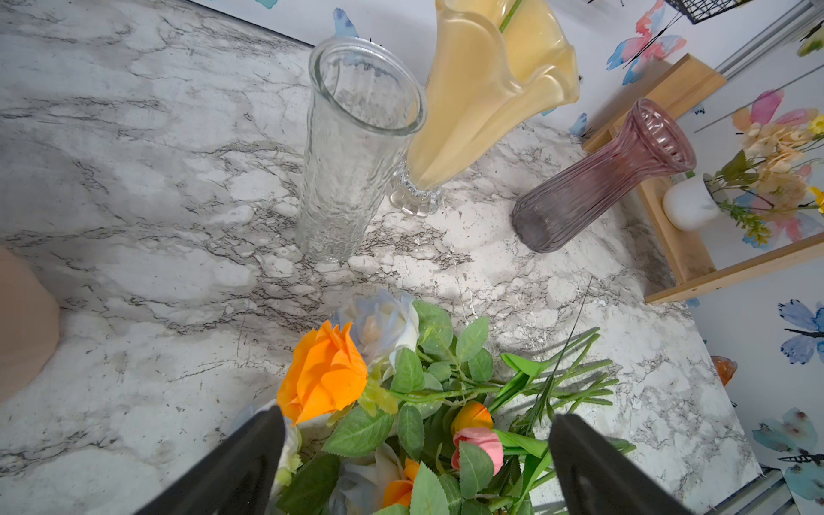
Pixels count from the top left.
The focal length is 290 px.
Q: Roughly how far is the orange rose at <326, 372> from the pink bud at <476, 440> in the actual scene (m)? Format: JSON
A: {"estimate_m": 0.138}
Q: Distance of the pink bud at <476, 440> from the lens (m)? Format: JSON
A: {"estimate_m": 0.238}
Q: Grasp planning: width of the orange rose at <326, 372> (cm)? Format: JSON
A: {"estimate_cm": 5.4}
